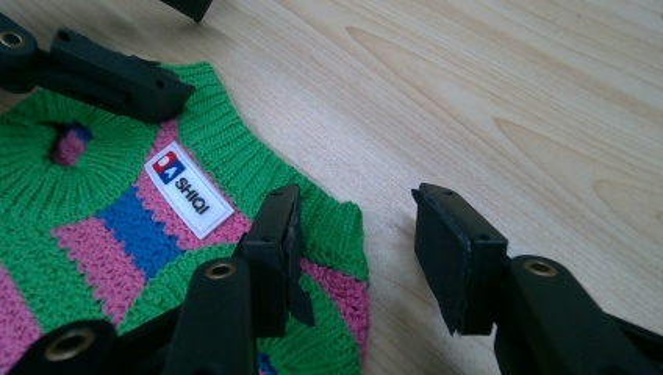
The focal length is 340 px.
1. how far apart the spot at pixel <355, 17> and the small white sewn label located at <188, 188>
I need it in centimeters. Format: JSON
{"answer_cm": 11.2}
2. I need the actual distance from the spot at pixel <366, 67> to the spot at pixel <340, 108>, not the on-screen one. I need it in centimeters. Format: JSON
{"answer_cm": 2.4}
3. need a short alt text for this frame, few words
Robot grippers over a colorful striped knit garment
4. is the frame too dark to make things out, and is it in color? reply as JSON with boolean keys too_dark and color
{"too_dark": false, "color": true}
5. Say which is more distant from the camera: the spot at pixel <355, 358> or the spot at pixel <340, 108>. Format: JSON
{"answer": "spot at pixel <340, 108>"}
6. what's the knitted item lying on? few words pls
a light wood-grain surface
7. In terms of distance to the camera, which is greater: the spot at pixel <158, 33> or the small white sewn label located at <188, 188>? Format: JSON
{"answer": "spot at pixel <158, 33>"}
